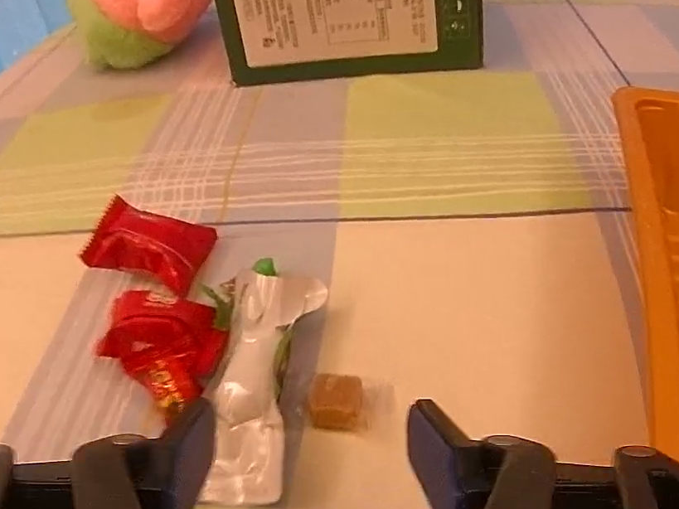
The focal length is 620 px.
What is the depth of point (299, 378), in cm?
27.5
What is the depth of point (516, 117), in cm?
40.0
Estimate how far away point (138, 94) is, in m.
0.516
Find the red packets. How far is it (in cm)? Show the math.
Position in the image: (151, 244)
Endpoints: (94, 228), (203, 265)
Size in the image = √((203 - 94)² + (265 - 228)²) = 115 px
Real size ≈ 6.4 cm
Depth = focal length · real size / size in the image = 620 · 6.4 / 115 = 34.5 cm
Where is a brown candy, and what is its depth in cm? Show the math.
Position in the image: (337, 403)
Endpoints: (308, 402), (366, 402)
Size in the image = 366 - 308 = 58 px
Real size ≈ 2.3 cm
Depth = focal length · real size / size in the image = 620 · 2.3 / 58 = 24.6 cm
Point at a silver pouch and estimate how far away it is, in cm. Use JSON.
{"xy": [257, 379], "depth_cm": 25.3}
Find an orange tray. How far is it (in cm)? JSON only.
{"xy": [666, 272], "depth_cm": 20.0}
